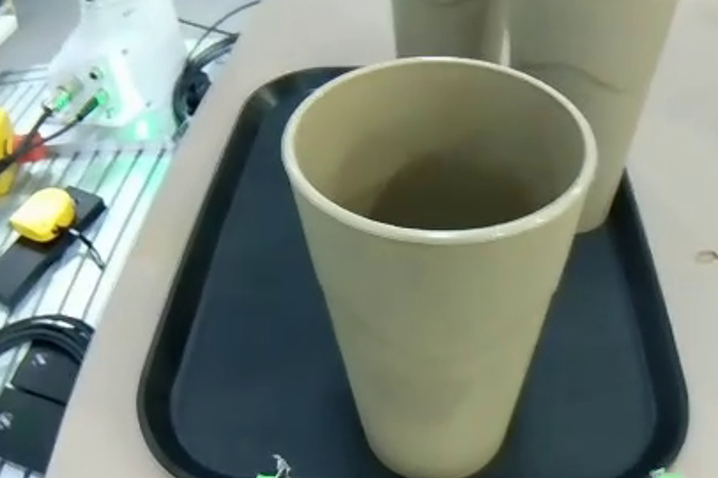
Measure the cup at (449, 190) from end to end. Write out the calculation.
Actual span: about 13.0 cm
Edge pixels: (412, 58), (512, 409)
Apparent span = sqrt((512 - 412)^2 + (409 - 58)^2) = 365 px
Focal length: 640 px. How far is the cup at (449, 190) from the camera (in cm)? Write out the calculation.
Depth = focal length * actual span / apparent span = 640 * 13.0 / 365 = 22.8 cm
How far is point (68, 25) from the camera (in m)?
2.441
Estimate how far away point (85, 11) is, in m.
0.579
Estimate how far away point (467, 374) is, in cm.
19.7
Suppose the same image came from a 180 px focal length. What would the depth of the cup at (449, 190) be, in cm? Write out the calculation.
Depth = focal length * actual span / apparent span = 180 * 13.0 / 365 = 6.4 cm
